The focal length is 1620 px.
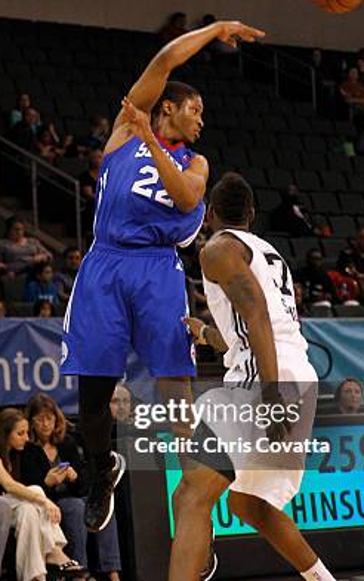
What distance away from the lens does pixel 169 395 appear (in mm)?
7053

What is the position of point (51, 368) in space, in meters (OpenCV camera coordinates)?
(-1.05, 0.63, 13.09)

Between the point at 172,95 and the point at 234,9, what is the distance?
20155 mm

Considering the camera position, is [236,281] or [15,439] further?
[15,439]

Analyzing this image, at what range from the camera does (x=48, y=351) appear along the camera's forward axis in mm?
13116

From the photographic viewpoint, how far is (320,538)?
1129 centimetres

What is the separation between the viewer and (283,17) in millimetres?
27124

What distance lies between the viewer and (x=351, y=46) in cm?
2792

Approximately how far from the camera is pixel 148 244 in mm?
6954

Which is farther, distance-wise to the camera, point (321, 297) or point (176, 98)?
point (321, 297)

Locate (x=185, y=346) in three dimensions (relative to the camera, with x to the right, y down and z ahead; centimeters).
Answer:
(2, 24, 699)

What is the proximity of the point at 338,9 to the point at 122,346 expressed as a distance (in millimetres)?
3158

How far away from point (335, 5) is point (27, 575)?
13.1ft

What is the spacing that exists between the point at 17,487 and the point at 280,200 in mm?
10477

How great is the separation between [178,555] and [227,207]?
1374 millimetres

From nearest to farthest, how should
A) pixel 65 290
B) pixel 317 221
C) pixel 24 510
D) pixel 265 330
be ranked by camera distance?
1. pixel 265 330
2. pixel 24 510
3. pixel 65 290
4. pixel 317 221

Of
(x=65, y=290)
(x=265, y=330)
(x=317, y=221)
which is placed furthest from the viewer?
(x=317, y=221)

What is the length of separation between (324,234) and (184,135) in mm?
13066

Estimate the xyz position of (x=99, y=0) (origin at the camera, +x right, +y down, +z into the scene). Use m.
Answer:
(-1.27, -4.50, 25.15)

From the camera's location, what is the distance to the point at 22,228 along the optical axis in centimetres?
1655

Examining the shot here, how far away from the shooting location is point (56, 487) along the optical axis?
1068 centimetres

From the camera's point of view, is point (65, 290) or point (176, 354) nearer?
point (176, 354)

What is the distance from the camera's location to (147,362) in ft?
22.9
